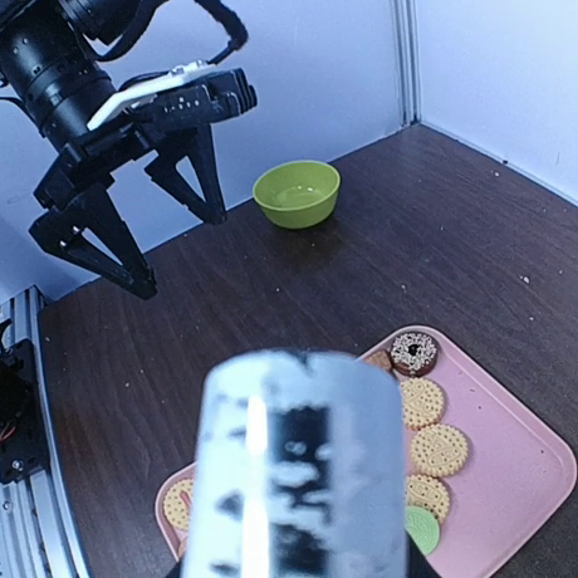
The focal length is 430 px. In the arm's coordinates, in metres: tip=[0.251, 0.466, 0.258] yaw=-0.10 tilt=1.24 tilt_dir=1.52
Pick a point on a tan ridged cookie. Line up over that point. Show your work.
Tan ridged cookie: at (427, 493)
Going straight down, the gripper lands at: (302, 501)
Offset right in the picture ≈ 0.061 m
Offset up in the picture ≈ 0.065 m
Picture right, in the arm's axes = (cos(yaw), sin(yaw)) = (cos(-0.10), sin(-0.10)) = (0.995, -0.100)
Picture up, in the arm's axes = (-sin(yaw), cos(yaw)) = (0.100, 0.995)
Move = offset right × picture right + offset up × picture up = 0.061 × (0.995, -0.100) + 0.065 × (0.100, 0.995) = (0.067, 0.059) m
Goal = tip + move = (0.251, 0.466) + (0.067, 0.059) = (0.318, 0.525) m
Distance to move = √(0.067² + 0.059²) = 0.089 m
Lined up before the move (within 0.02 m)? 0.089 ≥ 0.02, so no
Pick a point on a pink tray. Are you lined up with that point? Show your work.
Pink tray: at (517, 478)
Going straight down, the gripper lands at: (302, 501)
Offset right in the picture ≈ 0.137 m
Offset up in the picture ≈ 0.066 m
Picture right, in the arm's axes = (cos(yaw), sin(yaw)) = (cos(-0.10), sin(-0.10)) = (0.995, -0.100)
Picture up, in the arm's axes = (-sin(yaw), cos(yaw)) = (0.100, 0.995)
Move = offset right × picture right + offset up × picture up = 0.137 × (0.995, -0.100) + 0.066 × (0.100, 0.995) = (0.143, 0.052) m
Goal = tip + move = (0.251, 0.466) + (0.143, 0.052) = (0.394, 0.518) m
Distance to move = √(0.143² + 0.052²) = 0.152 m
Lined up (within 0.02 m)? 0.152 ≥ 0.02, so no
